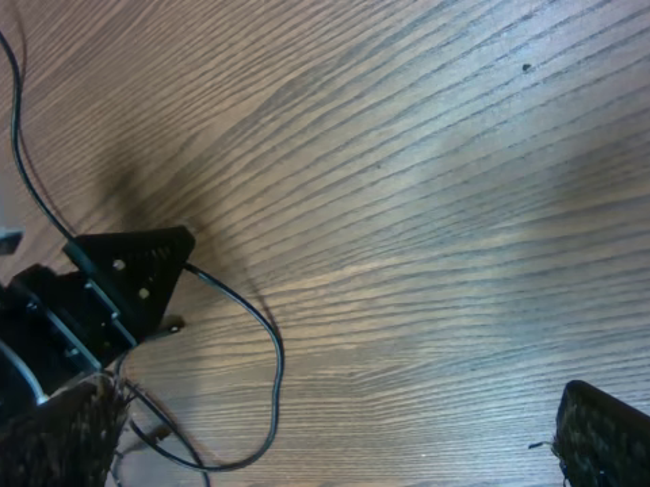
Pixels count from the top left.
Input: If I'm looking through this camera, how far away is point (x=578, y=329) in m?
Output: 0.230 m
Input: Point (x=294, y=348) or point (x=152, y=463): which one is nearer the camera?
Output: point (x=294, y=348)
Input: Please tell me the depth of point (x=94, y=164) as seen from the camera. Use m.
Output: 0.360 m
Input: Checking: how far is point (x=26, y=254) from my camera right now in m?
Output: 0.438 m
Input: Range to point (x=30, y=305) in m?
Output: 0.239 m
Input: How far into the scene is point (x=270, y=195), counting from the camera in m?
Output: 0.293 m
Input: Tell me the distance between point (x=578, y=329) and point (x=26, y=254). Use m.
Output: 0.476 m
